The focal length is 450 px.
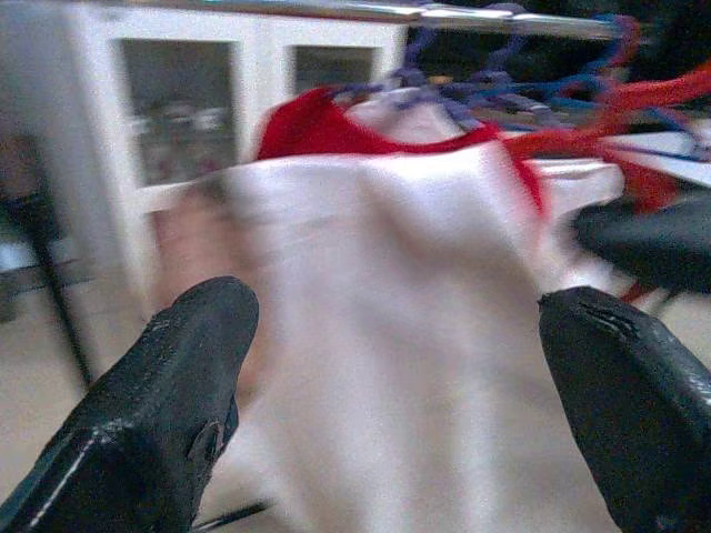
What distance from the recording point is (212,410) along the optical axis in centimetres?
7.8

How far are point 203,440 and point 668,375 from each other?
0.234 ft

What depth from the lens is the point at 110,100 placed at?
0.879 meters

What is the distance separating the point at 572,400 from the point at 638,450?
0.79 inches

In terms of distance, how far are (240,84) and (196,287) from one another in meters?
0.983

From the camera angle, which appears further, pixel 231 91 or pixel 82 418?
pixel 231 91

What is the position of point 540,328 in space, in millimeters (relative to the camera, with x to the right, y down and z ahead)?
(42, 14, 106)

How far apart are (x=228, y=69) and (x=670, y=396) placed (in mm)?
1039

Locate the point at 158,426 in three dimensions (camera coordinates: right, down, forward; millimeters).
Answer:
(-28, 22, 61)

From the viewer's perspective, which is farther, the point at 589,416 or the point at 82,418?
the point at 589,416

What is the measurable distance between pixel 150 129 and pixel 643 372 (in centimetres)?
107.8

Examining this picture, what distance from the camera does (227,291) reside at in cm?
8.9

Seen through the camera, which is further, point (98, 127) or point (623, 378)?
point (98, 127)

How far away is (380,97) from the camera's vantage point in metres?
0.535

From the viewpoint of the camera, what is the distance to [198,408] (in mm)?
71

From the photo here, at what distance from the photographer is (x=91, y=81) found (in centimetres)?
85.8

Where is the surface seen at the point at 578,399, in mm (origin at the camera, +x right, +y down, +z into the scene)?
(41, 25, 86)

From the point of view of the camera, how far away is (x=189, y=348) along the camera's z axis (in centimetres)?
7.0

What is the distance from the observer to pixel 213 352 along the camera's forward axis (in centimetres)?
7.8

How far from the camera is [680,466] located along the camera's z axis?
61 mm

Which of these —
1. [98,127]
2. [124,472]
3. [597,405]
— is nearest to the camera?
[124,472]

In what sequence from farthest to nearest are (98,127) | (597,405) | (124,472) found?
(98,127), (597,405), (124,472)
